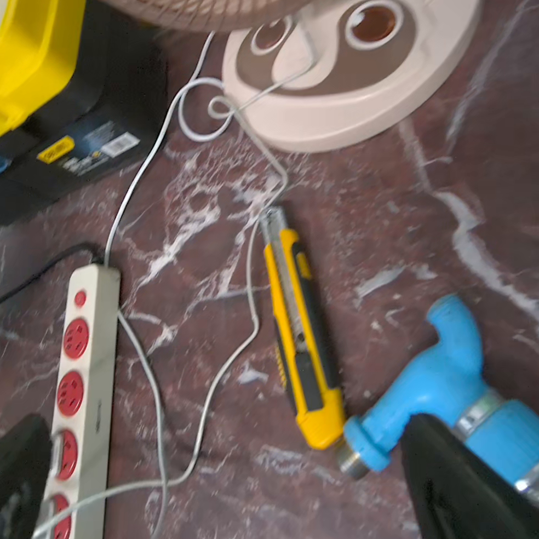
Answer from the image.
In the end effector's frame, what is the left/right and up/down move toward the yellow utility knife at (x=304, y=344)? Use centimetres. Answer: Shift 5.2cm right and 9.1cm down.
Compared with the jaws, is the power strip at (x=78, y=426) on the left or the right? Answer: Left, no doubt.
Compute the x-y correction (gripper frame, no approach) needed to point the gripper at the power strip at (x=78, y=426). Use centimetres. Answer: Move 12.8cm left and 19.9cm down.
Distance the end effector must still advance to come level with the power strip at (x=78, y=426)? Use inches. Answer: I'd say 5.8in.
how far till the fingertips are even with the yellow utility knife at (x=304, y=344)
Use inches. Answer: Something like 5.0in.
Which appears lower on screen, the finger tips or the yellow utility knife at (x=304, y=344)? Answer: In the shot, the finger tips appear lower than the yellow utility knife at (x=304, y=344).
